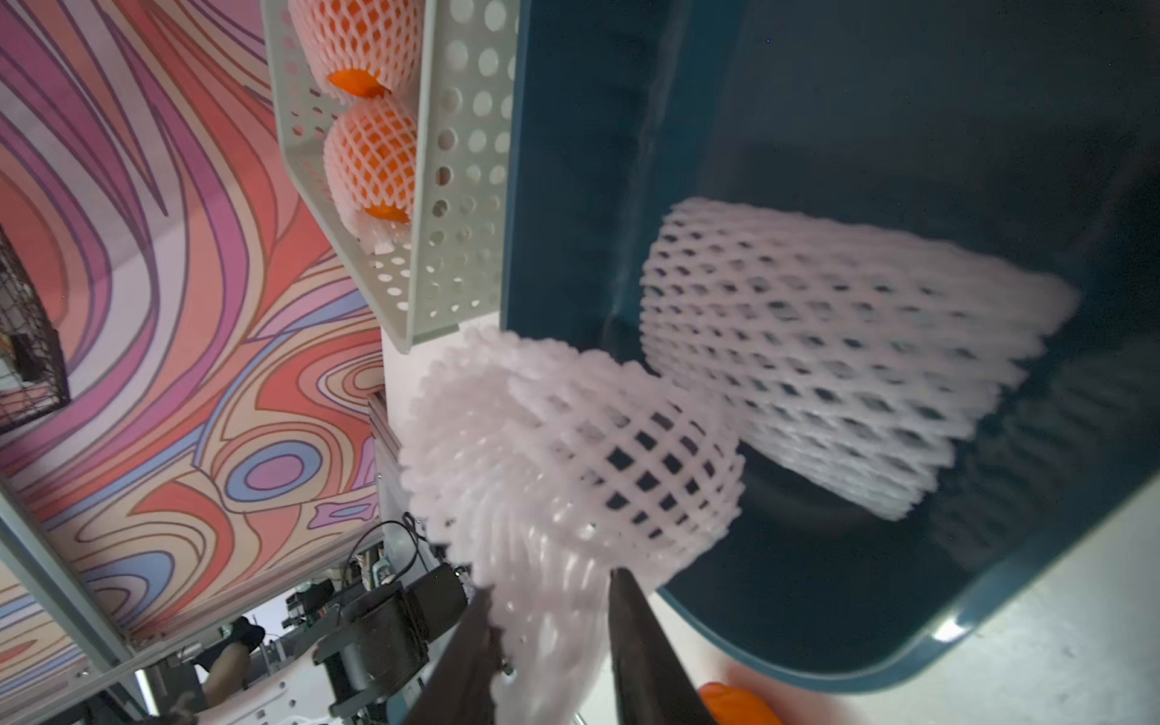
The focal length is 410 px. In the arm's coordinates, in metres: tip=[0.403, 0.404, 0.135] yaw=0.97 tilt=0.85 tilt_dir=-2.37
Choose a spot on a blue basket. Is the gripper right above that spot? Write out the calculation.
Blue basket: at (964, 122)
Going straight down, the gripper lands at: (563, 593)
Offset right in the image ≈ 0.036 m
Offset up in the image ≈ 0.102 m
Image right, in the arm's axes = (cos(yaw), sin(yaw)) = (cos(0.97), sin(0.97)) = (0.565, 0.825)
Image up, in the arm's axes = (-sin(yaw), cos(yaw)) = (-0.825, 0.565)
Move = offset right × image right + offset up × image up = 0.036 × (0.565, 0.825) + 0.102 × (-0.825, 0.565) = (-0.064, 0.087) m
Target = tip + move = (0.403, 0.404) + (-0.064, 0.087) = (0.339, 0.491) m
Distance to move = √((-0.064)² + 0.087²) = 0.108 m
Lined up (within 0.02 m)? 0.108 ≥ 0.02, so no
